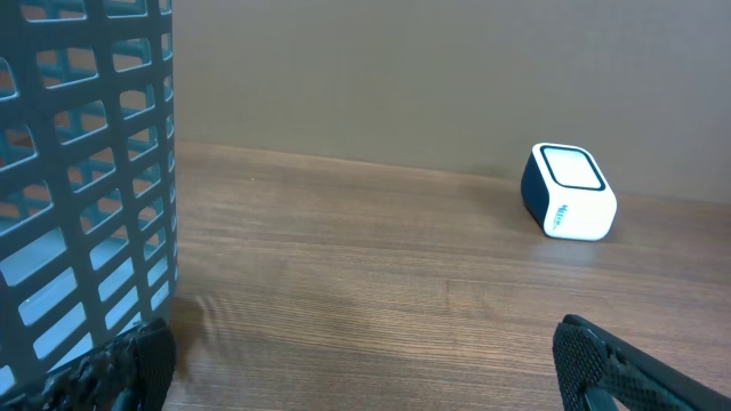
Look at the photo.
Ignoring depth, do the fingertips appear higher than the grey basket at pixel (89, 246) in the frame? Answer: No
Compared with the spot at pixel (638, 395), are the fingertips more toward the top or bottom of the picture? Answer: Top
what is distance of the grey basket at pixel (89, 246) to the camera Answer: 176mm
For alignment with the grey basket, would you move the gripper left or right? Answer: Left
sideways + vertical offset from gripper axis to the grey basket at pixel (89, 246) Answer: Left 132mm, then down 23mm
